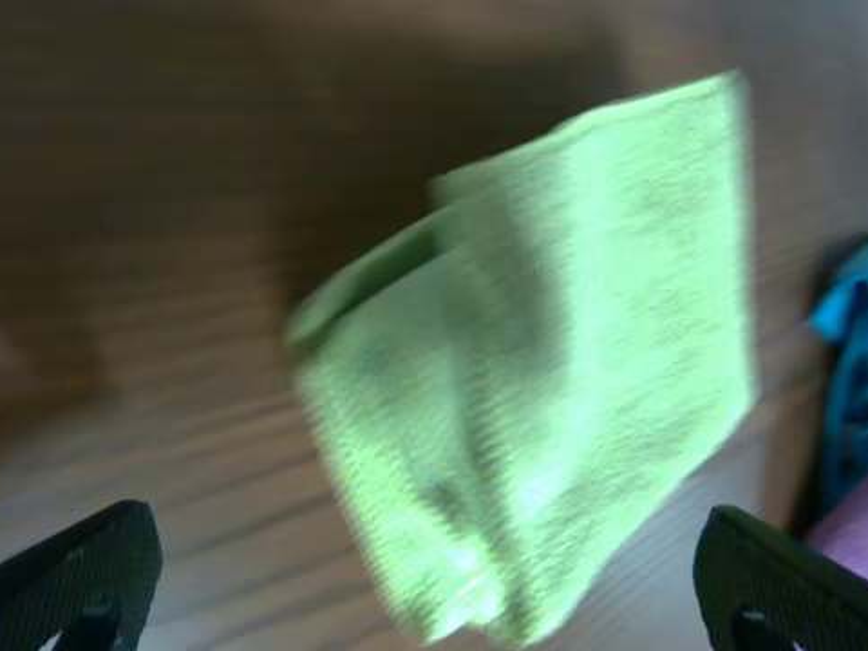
gripper advance to level with the lime-green cloth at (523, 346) = 6 cm
the lime-green cloth left-right relation to gripper = right
